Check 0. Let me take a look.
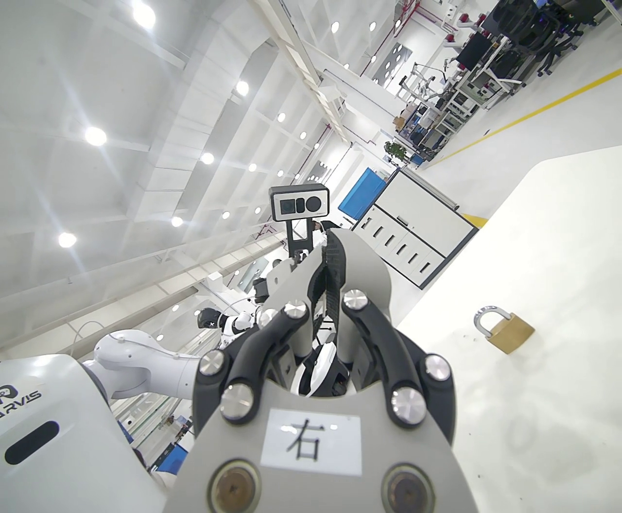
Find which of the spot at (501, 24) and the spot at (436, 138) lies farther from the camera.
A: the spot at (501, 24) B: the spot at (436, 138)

B

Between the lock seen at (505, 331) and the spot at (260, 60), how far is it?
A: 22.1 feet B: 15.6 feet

B

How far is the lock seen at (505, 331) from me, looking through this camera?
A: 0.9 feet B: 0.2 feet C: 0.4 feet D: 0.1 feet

A

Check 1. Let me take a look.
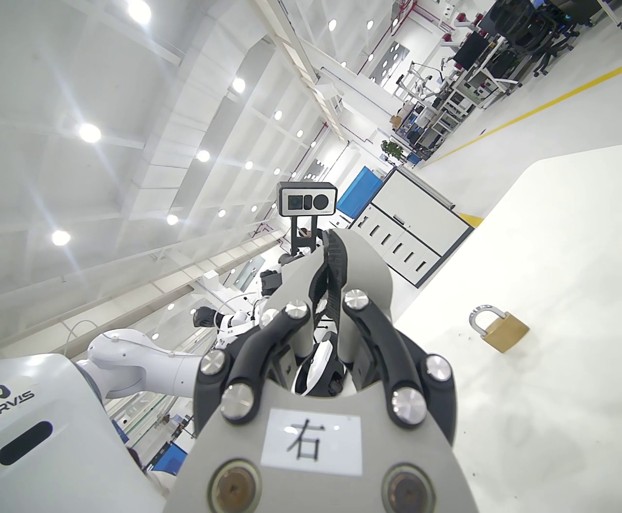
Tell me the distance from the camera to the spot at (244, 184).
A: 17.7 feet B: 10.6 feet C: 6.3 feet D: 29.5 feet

A

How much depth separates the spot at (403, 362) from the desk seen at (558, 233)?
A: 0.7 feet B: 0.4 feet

A

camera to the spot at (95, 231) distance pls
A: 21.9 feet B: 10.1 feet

B

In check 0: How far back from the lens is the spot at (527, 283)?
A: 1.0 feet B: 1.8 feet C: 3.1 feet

A

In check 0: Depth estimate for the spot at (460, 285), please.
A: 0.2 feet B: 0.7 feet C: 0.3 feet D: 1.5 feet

D

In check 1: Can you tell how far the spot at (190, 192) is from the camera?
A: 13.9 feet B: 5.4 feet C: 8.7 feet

A

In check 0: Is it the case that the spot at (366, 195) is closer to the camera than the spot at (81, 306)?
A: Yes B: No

A

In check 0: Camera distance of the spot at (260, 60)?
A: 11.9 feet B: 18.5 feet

A

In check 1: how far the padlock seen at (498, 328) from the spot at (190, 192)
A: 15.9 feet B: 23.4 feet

A

